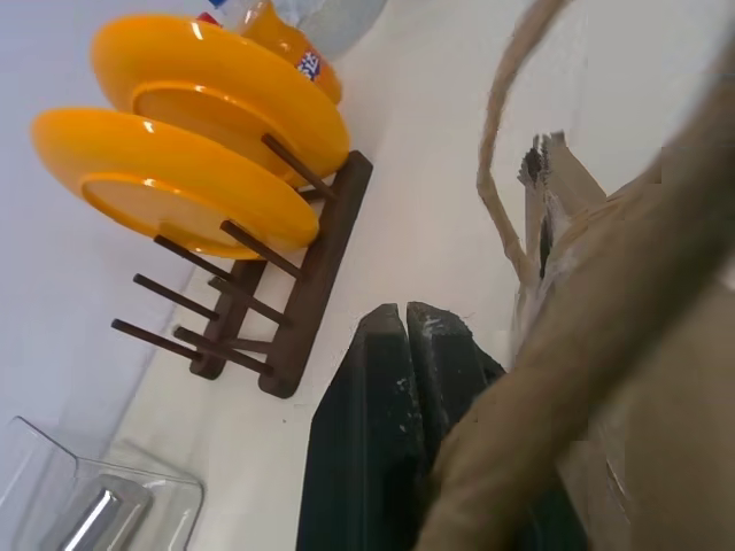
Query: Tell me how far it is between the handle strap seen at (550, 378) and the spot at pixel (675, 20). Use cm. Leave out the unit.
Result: 29.2
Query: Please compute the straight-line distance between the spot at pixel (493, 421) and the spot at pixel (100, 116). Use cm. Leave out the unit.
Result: 24.9
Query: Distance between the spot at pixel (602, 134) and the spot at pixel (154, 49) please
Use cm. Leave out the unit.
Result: 27.1
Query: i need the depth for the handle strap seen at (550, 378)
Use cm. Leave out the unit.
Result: 8.8
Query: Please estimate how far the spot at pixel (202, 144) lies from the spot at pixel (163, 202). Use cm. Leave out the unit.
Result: 6.4
